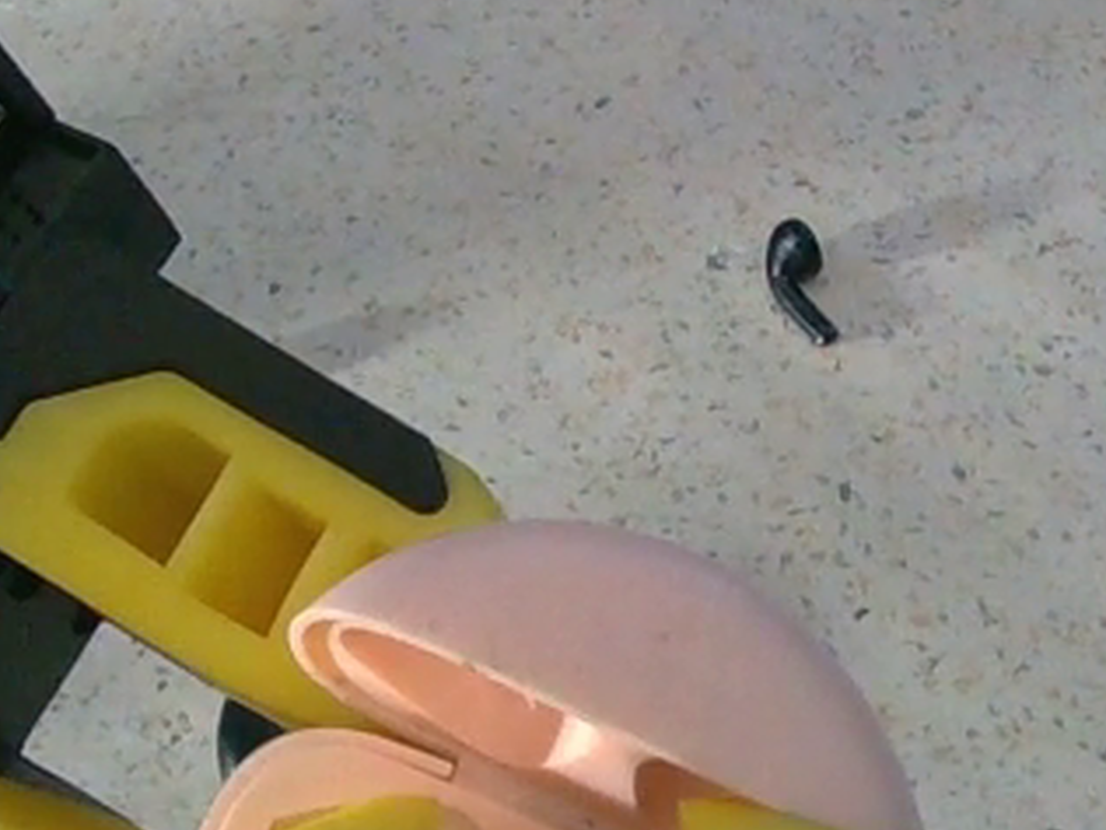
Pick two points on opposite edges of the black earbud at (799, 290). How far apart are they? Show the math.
Actual span ≈ 3.0 cm
Endpoints: (785, 223), (810, 339)
Span in the image = √((810 - 785)² + (339 - 223)²) = 119 px
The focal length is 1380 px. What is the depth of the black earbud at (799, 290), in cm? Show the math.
Distance = focal length × actual span / span in the image = 1380 × 3.0 / 119 = 34.8 cm
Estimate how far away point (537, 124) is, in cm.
38.5
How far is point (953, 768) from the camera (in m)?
0.28
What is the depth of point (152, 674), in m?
0.31
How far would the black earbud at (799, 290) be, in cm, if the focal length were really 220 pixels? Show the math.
Distance = focal length × actual span / span in the image = 220 × 3.0 / 119 = 5.5 cm
